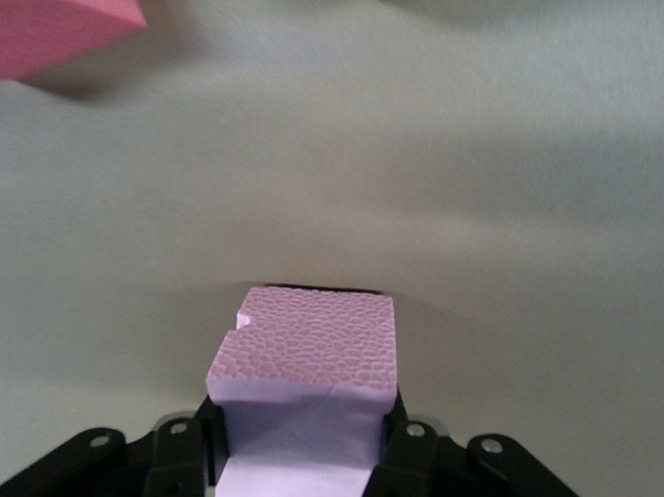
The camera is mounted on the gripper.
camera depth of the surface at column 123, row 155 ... 17 centimetres
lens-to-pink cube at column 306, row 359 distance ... 13 centimetres
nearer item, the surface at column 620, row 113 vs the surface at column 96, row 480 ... The surface at column 96, row 480
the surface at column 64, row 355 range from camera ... 21 centimetres
